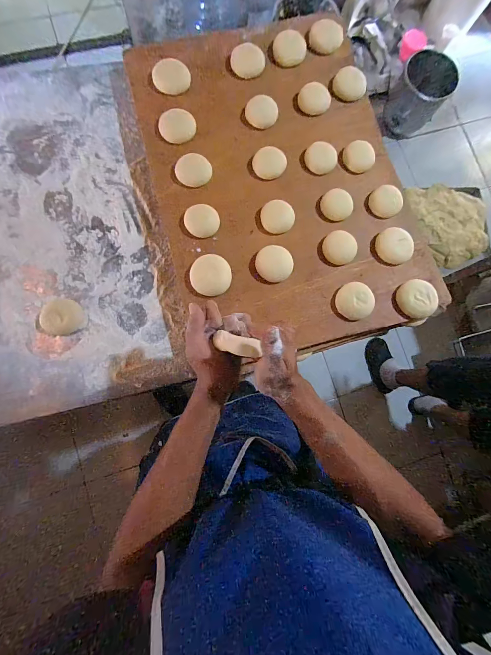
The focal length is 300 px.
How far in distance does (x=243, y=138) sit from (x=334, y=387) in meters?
1.13

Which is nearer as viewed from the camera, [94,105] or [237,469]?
[237,469]

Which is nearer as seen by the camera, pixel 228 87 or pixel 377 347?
pixel 228 87

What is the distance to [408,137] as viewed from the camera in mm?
1630

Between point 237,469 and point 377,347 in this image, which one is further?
point 377,347

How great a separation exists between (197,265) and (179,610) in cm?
42.9

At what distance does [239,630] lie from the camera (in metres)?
0.33

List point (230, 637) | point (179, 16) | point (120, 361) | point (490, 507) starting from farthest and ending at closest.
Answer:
1. point (179, 16)
2. point (490, 507)
3. point (120, 361)
4. point (230, 637)

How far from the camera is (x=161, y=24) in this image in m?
1.47

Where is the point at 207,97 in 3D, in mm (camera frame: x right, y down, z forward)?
(-68, -416, 542)

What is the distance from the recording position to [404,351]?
1.41 metres

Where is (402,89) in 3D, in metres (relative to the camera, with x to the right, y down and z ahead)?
(0.812, -1.229, 1.547)

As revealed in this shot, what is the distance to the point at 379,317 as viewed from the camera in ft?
1.59

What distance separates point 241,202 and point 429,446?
4.547 feet

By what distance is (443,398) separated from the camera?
1199mm

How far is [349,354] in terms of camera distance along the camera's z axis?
1389mm

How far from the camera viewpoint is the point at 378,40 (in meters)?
1.61

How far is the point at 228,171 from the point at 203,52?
257mm

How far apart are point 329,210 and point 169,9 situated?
168.3cm

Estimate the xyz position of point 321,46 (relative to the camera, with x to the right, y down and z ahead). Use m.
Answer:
(0.143, -0.527, 0.563)

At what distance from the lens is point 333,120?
0.55m

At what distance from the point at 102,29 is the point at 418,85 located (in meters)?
1.76

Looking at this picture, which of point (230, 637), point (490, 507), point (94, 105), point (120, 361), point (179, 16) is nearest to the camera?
point (230, 637)
